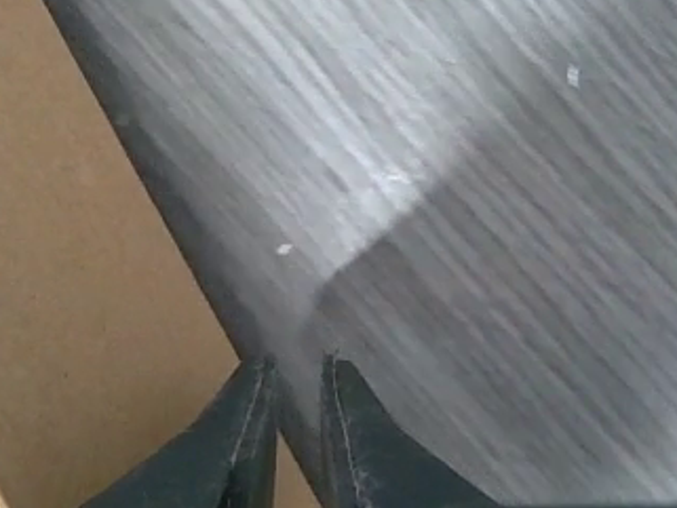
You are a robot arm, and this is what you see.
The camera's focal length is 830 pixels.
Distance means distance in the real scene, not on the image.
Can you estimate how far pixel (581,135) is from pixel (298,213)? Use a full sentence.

A string stretched from pixel (298,213) to pixel (581,135) would measure 5.5 centimetres.

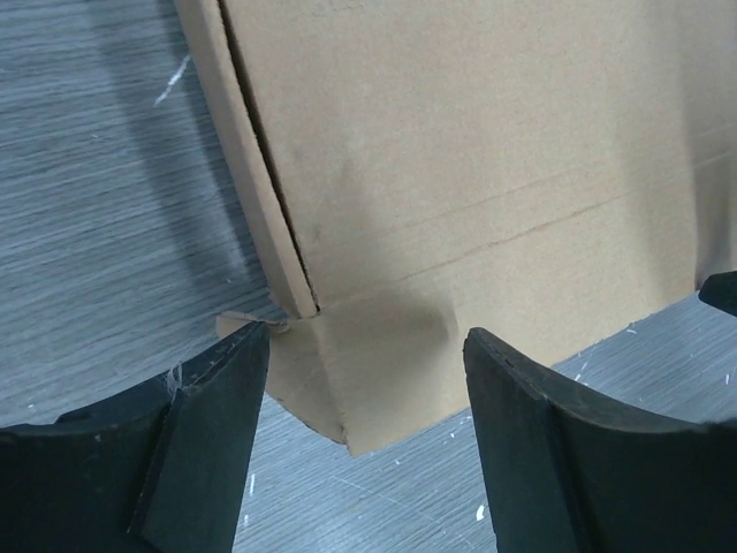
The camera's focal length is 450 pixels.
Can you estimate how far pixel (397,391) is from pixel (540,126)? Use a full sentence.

A string stretched from pixel (540,126) to pixel (397,391) would measure 10.8 centimetres.

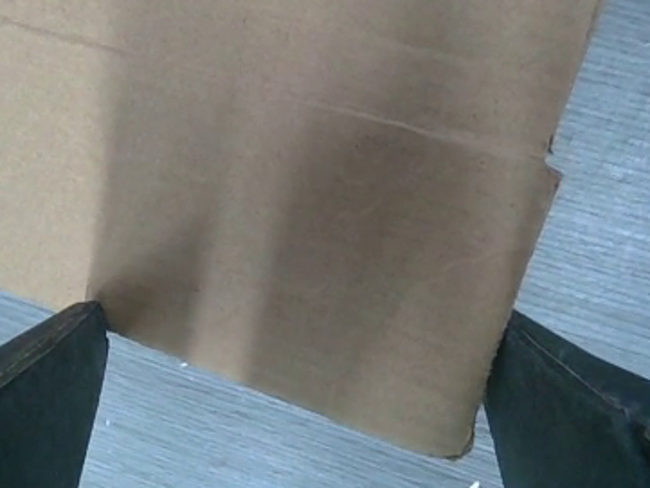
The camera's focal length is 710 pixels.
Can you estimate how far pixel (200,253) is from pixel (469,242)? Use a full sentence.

A string stretched from pixel (469,242) to pixel (200,253) would measure 5.0 centimetres.

